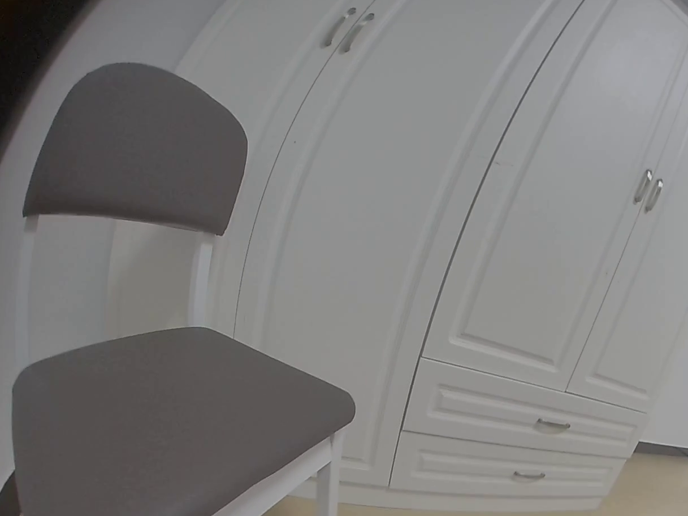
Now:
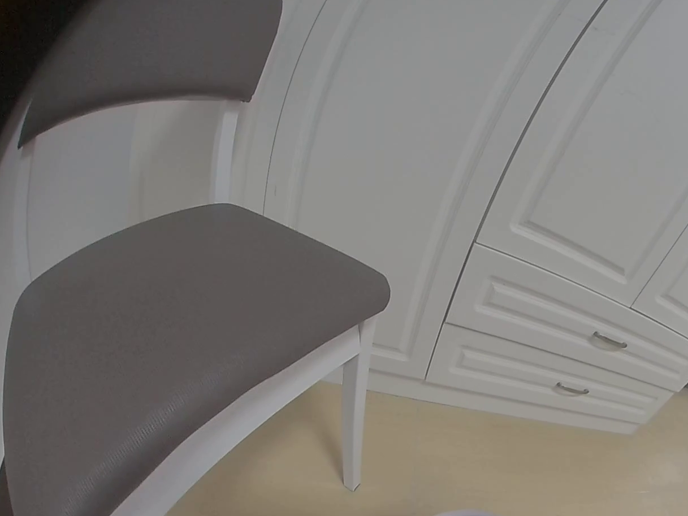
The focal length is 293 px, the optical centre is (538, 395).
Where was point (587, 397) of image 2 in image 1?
[545, 481]
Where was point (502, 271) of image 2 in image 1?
[447, 379]
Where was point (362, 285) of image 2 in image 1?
[330, 400]
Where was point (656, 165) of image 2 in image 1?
[563, 269]
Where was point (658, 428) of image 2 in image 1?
[623, 496]
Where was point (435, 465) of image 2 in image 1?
out of view
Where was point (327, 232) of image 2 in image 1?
[290, 355]
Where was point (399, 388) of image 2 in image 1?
[365, 497]
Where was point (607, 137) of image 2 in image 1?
[518, 254]
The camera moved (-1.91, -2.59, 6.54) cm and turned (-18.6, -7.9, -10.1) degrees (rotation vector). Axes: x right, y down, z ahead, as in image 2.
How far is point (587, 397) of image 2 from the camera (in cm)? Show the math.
Match in image 1: (545, 481)
Lens distortion: small
Without the rotation = (545, 481) rotated by (18.6, 7.9, 10.1) degrees = (578, 388)
Disparity in x = 578 - 587 = -9 px, too small to triangulate
Estimated depth ≈ 89.2 cm
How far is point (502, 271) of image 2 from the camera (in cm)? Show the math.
Match in image 1: (447, 379)
Lens distortion: small
Without the rotation = (447, 379) rotated by (18.6, 7.9, 10.1) degrees = (497, 267)
Disparity in x = 497 - 502 = -5 px, too small to triangulate
Estimated depth ≈ 55.4 cm
